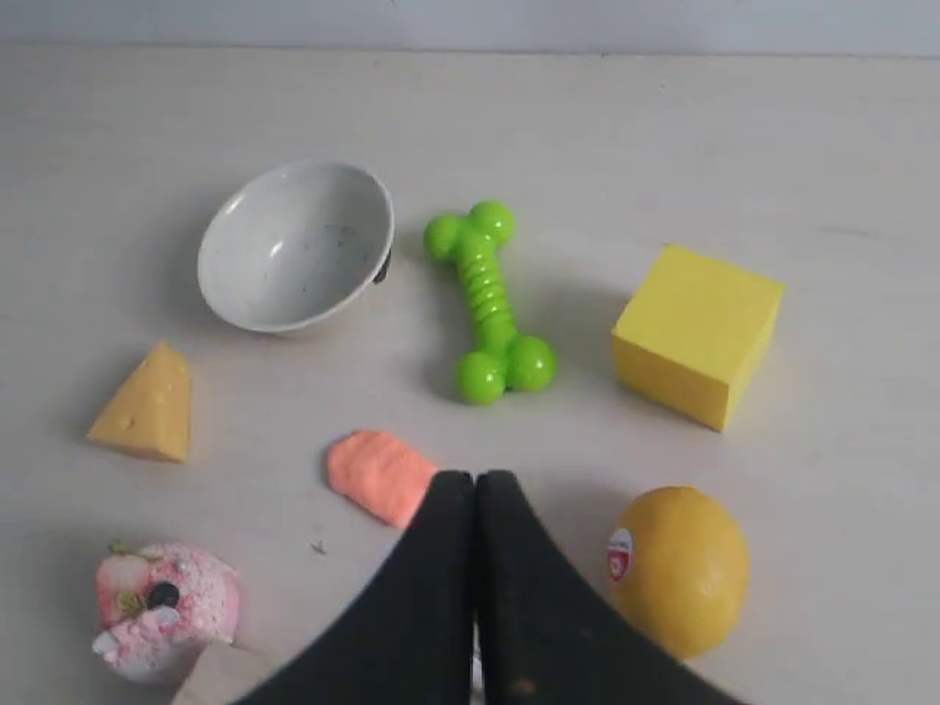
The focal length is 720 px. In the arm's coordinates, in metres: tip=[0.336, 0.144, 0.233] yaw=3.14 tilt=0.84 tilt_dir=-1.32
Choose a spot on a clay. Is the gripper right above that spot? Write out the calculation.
Clay: pixel (378, 473)
Spot straight below the gripper: (604, 624)
Gap right in the image: about -0.116 m
Gap up in the image: about 0.075 m
Image right, in the arm's axes = (cos(yaw), sin(yaw)) = (cos(3.14), sin(3.14)) = (-1.000, 0.002)
Image up, in the arm's axes = (-sin(yaw), cos(yaw)) = (-0.002, -1.000)
Move = gap right * image right + gap up * image up = -0.116 * (-1.000, 0.002) + 0.075 * (-0.002, -1.000) = (0.116, -0.075) m
Goal = tip + move = (0.336, 0.144) + (0.116, -0.075) = (0.452, 0.069) m
Length of the move = sqrt(0.116^2 + (-0.075)^2) = 0.138 m
Lined up (within 0.02 m)? 0.138 >= 0.02, so no
